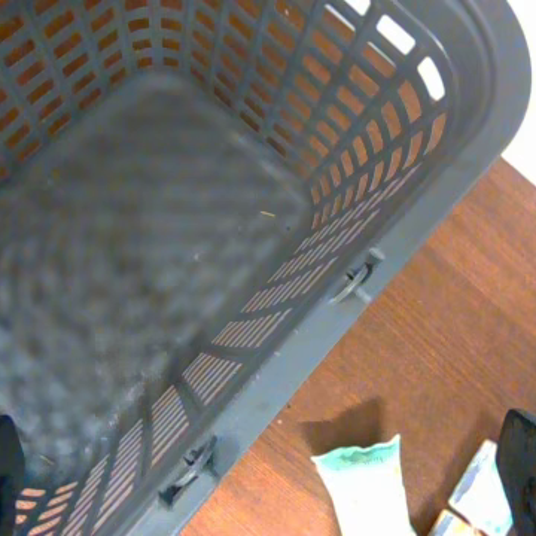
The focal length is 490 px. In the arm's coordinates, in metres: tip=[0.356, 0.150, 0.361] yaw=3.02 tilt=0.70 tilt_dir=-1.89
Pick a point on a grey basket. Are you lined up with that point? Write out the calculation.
Grey basket: at (118, 188)
Where the gripper would land if lowered vertically: (220, 410)
Offset right in the picture ≈ -0.082 m
Offset up in the picture ≈ 0.186 m
Picture right, in the arm's axes = (cos(yaw), sin(yaw)) = (cos(3.02), sin(3.02)) = (-0.993, 0.121)
Picture up, in the arm's axes = (-sin(yaw), cos(yaw)) = (-0.121, -0.993)
Move = offset right × picture right + offset up × picture up = -0.082 × (-0.993, 0.121) + 0.186 × (-0.121, -0.993) = (0.059, -0.195) m
New position = tip + move = (0.356, 0.150) + (0.059, -0.195) = (0.415, -0.045) m
Length of the move = √(0.059² + (-0.195)²) = 0.204 m
Lined up (within 0.02 m)? 0.204 ≥ 0.02, so no
